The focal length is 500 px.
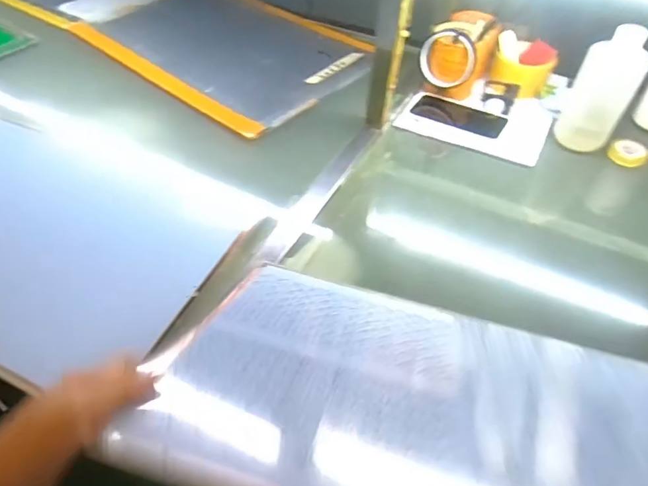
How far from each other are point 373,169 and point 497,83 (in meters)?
0.283

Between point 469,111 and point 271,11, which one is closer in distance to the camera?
point 469,111

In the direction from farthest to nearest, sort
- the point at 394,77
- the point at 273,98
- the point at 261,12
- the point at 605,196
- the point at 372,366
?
the point at 261,12 > the point at 605,196 > the point at 273,98 > the point at 394,77 > the point at 372,366

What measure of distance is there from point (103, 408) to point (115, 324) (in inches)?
23.83

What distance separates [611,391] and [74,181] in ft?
2.648

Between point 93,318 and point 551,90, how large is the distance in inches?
33.73

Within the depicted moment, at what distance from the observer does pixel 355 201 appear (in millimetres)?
685

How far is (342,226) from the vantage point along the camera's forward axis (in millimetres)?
661

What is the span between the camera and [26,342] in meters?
0.769

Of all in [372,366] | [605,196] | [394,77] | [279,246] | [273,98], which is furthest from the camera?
[605,196]

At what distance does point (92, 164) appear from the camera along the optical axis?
83.1 centimetres

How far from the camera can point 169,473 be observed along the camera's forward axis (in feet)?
0.911

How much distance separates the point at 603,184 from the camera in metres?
0.933

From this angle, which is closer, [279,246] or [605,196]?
[279,246]

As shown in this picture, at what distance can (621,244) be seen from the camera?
657mm

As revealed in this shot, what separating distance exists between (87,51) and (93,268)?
41.1cm

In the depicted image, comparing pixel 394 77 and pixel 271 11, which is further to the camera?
pixel 271 11

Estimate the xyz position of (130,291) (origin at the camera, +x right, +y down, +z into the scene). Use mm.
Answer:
(-343, 87, 860)

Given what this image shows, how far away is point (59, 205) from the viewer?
0.810 meters

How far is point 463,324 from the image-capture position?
530 millimetres

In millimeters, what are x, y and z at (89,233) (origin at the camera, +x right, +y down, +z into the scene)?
(-408, -17, 835)

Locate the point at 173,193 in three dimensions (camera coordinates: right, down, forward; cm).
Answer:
(-27.0, -8.9, 87.5)

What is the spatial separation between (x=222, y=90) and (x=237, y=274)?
0.429 metres
